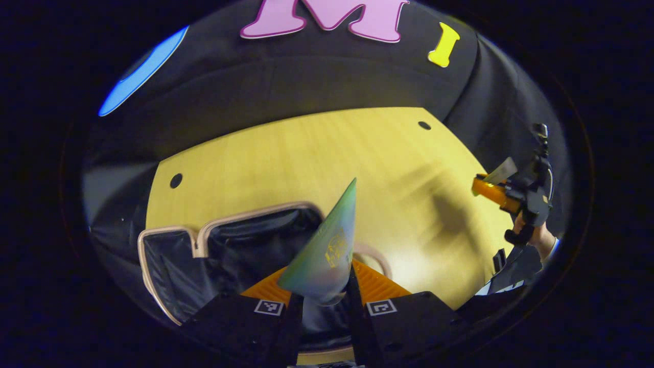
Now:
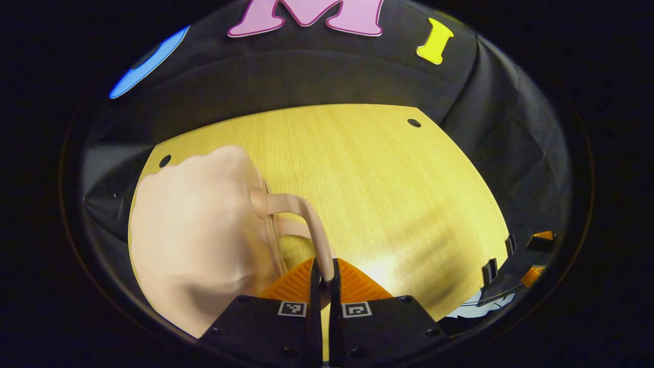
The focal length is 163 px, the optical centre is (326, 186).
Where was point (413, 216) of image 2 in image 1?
[430, 221]
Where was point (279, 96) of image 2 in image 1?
[292, 104]
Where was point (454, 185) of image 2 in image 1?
[467, 187]
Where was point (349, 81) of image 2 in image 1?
[362, 86]
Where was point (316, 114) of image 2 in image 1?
[329, 120]
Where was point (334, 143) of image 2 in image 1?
[351, 151]
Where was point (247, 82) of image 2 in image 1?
[258, 90]
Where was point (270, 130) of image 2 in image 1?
[285, 138]
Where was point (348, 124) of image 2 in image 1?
[363, 130]
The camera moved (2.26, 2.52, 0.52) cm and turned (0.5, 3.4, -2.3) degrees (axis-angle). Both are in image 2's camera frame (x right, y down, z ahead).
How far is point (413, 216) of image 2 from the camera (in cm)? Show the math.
Same point in image 1: (430, 221)
Lens distortion: too large to triangulate
Estimated depth ≈ 27.9 cm
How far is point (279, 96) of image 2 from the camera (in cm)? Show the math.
Same point in image 1: (292, 104)
Lens distortion: too large to triangulate
Estimated depth ≈ 31.9 cm
